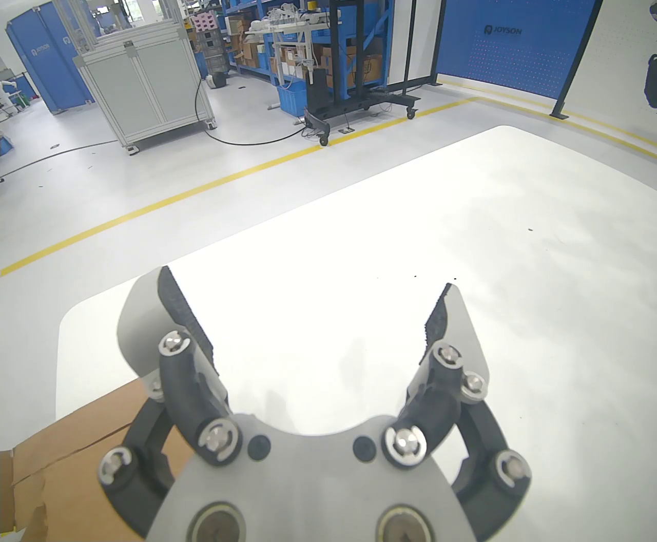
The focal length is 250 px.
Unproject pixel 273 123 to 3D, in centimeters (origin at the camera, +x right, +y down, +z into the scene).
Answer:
(-43.2, -161.8, 256.8)

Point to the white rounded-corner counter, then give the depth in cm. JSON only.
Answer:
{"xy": [487, 216], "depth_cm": 37.9}

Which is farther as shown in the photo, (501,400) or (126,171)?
(126,171)

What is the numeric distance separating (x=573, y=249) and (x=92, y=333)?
0.647 m

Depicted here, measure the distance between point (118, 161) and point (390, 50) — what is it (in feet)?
9.749

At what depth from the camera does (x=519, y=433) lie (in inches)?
7.87

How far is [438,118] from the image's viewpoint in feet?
7.350

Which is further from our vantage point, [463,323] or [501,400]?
[501,400]

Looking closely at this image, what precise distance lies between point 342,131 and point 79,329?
7.922 ft

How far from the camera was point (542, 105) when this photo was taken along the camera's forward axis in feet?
7.079

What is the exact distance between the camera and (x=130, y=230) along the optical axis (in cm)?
148.3

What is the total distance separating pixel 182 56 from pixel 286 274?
300.7cm

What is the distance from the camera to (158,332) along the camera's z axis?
0.082 m

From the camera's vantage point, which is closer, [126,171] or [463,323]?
[463,323]

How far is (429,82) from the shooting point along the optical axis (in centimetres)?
295.6

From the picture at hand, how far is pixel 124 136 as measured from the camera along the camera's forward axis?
7.564 ft

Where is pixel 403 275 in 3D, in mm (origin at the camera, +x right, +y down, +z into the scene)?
(116, 0, 316)

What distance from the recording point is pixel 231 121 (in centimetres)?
274.9
